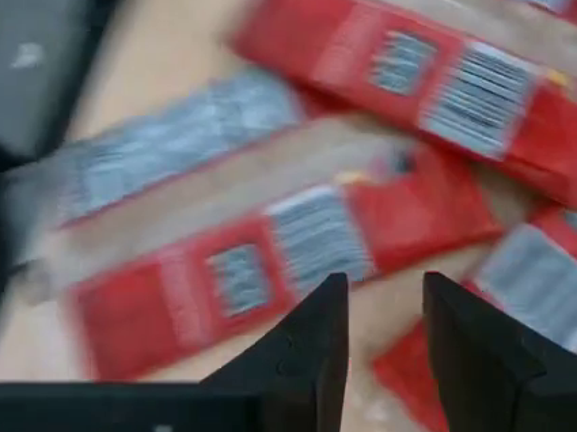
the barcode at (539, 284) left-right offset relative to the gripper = 52 millimeters to the right
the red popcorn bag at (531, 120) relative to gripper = 53 millimeters to the right, 33 millimeters up and 58 millimeters forward
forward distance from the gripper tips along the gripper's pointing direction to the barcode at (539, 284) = 31 millimeters
